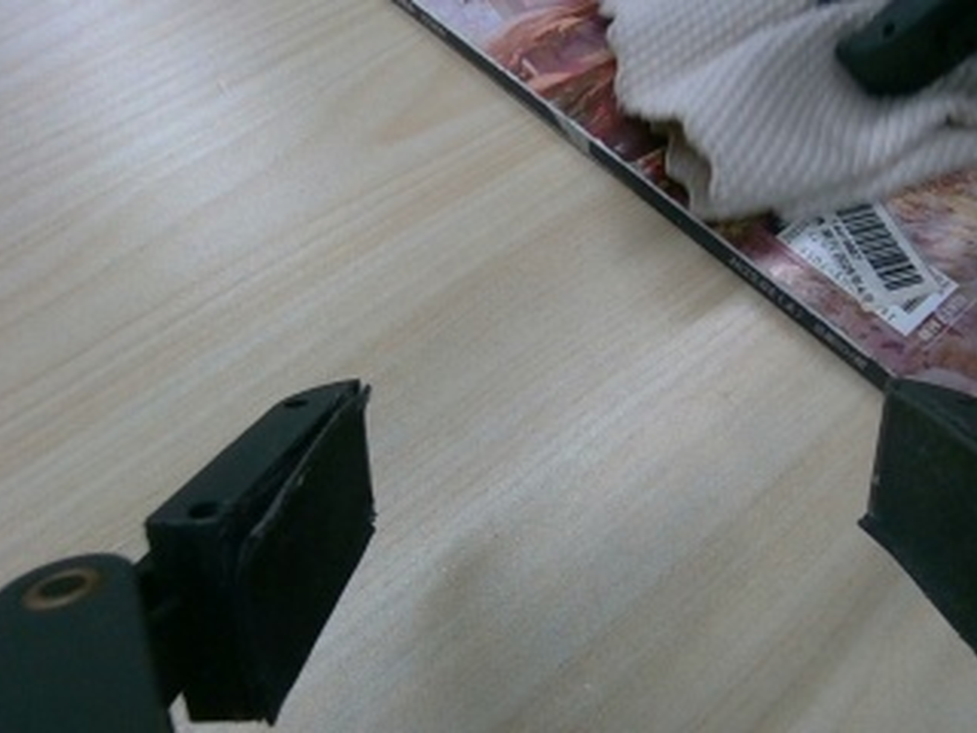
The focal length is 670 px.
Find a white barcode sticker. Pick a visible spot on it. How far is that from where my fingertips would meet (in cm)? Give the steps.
Where the fingertips would meet: pixel (627, 410), depth ~ 11.4 cm
White barcode sticker: pixel (853, 242), depth ~ 15.0 cm
Forward = object depth - fingertip depth = 15.0 - 11.4 = 3.6 cm
Right of the fingertips ~ 5.5 cm
Down from the fingertips ~ -3.6 cm
Total distance = sqrt(forward**2 + right**2 + down**2) = sqrt(3.6**2 + 5.5**2 + (-3.6)**2) = 7.5 cm
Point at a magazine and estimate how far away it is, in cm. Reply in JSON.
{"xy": [951, 282], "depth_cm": 14.4}
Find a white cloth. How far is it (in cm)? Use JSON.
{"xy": [792, 145], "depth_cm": 15.2}
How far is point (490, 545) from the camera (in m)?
0.129
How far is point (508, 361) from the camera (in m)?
0.147
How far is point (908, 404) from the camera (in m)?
0.085
